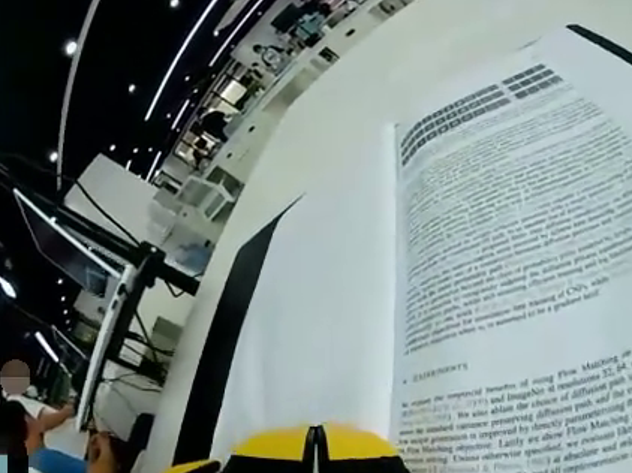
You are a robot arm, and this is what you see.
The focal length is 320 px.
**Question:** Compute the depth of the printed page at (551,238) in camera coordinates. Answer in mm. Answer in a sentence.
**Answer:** The camera is separated from the printed page at (551,238) by 92mm.

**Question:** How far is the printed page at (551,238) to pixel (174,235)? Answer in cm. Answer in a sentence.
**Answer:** The vector from the printed page at (551,238) to pixel (174,235) has a length of 420.2cm.

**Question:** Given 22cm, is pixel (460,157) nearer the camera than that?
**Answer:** Yes

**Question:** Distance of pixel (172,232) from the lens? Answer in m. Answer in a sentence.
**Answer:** From the viewpoint of this photo, pixel (172,232) is 3.803m away.

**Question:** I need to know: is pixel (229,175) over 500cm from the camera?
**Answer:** No

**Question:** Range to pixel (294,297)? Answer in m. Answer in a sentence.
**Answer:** The distance from the camera to pixel (294,297) is 0.233m.

